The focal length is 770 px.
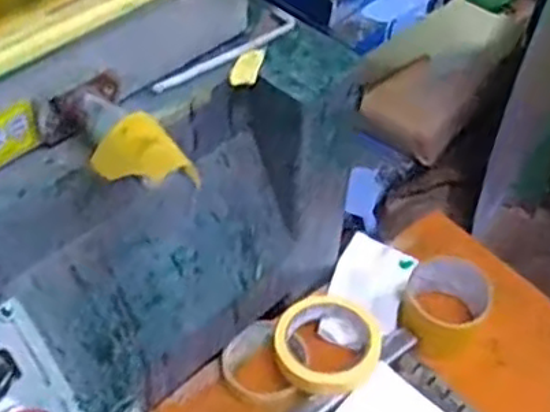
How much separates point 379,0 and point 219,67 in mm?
684

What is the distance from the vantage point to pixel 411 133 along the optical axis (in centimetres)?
160.8

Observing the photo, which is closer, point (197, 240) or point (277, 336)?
point (197, 240)

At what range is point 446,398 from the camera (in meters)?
0.713

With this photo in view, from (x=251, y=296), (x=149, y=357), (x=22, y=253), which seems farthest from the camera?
(x=251, y=296)

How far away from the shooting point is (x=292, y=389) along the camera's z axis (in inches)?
28.17

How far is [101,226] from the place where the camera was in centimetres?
58.6

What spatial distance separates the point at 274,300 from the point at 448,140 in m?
1.003

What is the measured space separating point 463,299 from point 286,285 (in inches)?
7.04

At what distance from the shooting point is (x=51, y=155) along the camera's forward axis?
541 millimetres

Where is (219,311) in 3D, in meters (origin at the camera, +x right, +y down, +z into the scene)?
(-0.049, 0.093, 0.683)

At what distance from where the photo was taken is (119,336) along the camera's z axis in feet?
2.018

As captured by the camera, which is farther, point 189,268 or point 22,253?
point 189,268

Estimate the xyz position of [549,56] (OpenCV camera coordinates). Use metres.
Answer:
(0.588, -0.320, 1.651)

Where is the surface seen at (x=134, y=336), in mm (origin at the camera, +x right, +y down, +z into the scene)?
(-113, 105, 624)

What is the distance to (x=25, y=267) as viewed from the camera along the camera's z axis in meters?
0.553

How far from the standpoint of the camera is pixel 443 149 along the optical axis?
1686mm

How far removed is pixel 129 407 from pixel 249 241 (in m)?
0.175

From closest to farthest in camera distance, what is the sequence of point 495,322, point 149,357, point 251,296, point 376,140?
point 149,357 < point 251,296 < point 495,322 < point 376,140

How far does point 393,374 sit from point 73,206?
0.345m

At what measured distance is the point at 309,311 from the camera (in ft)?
2.497

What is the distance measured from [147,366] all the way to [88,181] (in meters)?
0.174
